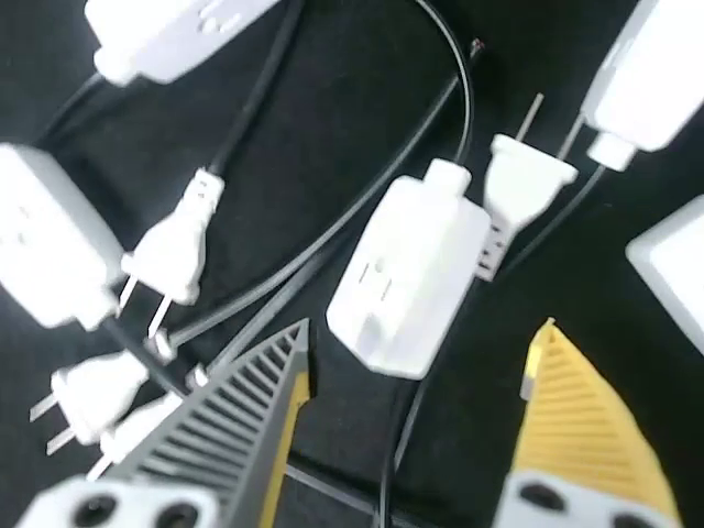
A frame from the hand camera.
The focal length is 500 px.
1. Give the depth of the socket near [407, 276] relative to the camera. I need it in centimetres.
12.7
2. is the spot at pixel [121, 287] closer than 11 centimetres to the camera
no
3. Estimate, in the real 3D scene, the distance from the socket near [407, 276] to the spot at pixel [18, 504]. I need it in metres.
0.163
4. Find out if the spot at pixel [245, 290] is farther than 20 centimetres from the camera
no
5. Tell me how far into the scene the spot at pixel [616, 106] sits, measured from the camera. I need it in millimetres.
122
